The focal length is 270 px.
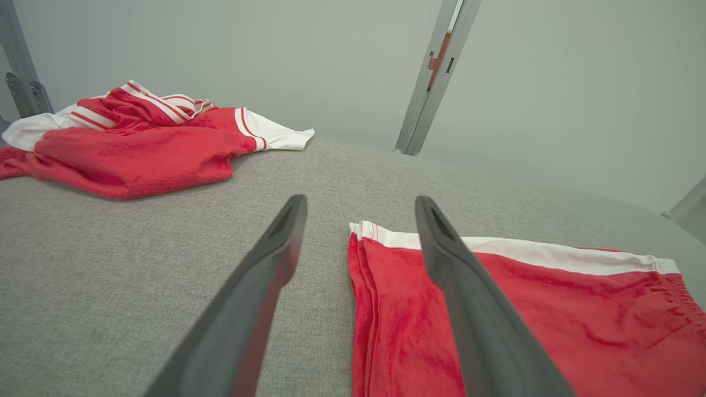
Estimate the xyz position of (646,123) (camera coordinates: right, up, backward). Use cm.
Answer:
(81.1, 17.4, -70.8)

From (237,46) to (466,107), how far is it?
0.583 m

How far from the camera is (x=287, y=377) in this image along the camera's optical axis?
0.158 m

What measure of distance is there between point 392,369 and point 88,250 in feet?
0.770

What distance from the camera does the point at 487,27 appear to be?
59.3 centimetres

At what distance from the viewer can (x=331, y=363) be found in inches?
6.64

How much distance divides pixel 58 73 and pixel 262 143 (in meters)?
0.755

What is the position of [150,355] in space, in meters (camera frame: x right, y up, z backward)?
(-0.120, -0.100, -0.151)

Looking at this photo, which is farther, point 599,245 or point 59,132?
point 599,245

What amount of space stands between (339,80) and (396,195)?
441mm

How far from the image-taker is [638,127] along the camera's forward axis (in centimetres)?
71.3

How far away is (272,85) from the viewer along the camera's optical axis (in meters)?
0.669

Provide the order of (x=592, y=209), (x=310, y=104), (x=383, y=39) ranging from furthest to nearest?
(x=310, y=104)
(x=383, y=39)
(x=592, y=209)

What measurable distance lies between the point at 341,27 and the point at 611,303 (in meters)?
0.643

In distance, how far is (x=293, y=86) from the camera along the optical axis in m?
0.670

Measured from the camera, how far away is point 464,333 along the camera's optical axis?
6.4 centimetres

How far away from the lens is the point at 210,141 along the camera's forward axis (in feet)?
0.916

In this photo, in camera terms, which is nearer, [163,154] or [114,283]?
[114,283]

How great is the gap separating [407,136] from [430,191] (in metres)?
0.423

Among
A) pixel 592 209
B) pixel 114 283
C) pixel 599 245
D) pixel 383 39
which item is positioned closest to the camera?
pixel 114 283

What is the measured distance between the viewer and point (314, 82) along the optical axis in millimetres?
665

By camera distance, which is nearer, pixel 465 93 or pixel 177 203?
pixel 177 203

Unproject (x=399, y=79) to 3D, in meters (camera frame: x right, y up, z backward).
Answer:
(0.112, 0.265, -0.659)
